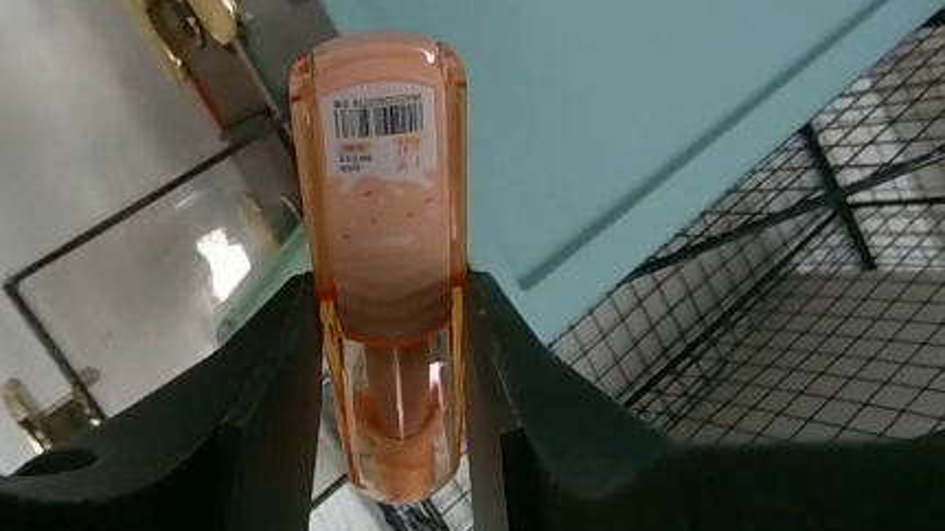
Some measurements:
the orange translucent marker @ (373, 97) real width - 2.3 cm
